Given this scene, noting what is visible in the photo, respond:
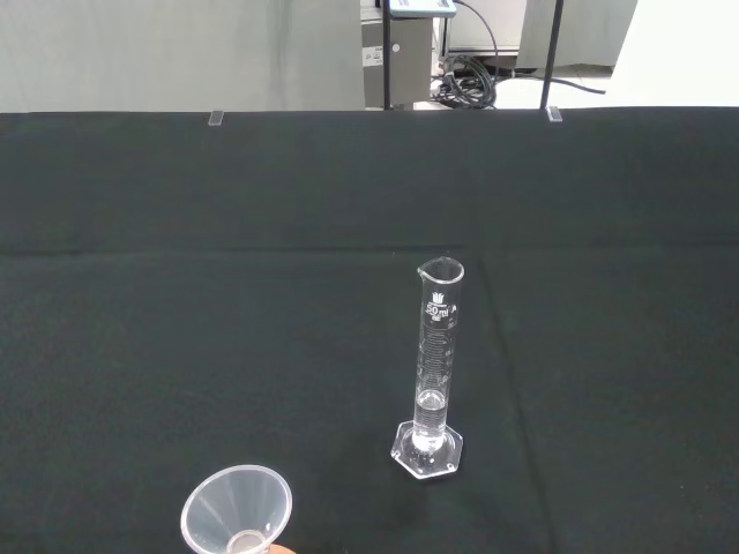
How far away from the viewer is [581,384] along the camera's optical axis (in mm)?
658

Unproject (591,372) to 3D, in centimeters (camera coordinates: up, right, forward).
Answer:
(-8.9, 20.7, 67.0)

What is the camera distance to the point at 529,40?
7.921 ft

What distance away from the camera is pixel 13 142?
0.984 m

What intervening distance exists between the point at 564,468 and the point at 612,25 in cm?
211.9

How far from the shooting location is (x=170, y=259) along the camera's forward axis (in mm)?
792

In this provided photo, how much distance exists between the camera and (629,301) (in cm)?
74.7

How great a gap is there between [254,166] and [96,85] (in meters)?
1.249

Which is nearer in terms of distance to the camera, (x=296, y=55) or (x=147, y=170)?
(x=147, y=170)

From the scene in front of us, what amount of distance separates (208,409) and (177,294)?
16.4cm

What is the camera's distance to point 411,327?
71.3cm

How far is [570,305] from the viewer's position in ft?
2.433

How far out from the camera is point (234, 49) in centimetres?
201.4

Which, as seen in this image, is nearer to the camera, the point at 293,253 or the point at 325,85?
the point at 293,253

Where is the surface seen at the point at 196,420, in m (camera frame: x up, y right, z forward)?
(-0.125, -0.154, 0.620)

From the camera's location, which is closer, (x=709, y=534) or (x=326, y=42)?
(x=709, y=534)

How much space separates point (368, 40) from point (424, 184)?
4.448ft
